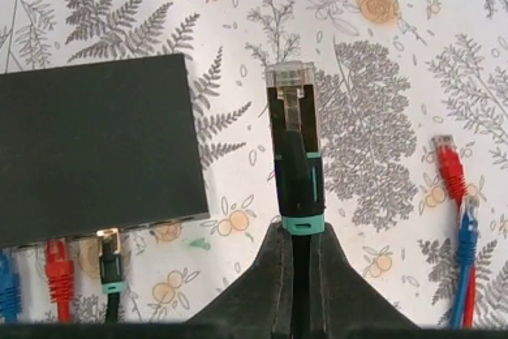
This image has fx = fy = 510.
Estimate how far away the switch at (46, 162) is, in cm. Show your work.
Real size: about 9.7 cm
Edge pixels: (36, 71), (55, 238)
Apparent size = sqrt((55 - 36)^2 + (238 - 71)^2) = 168 px
Distance = focal length * real size / apparent size = 510 * 9.7 / 168 = 29.4 cm
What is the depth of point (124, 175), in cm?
28.8
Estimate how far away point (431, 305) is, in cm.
32.1
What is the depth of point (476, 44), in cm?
37.4
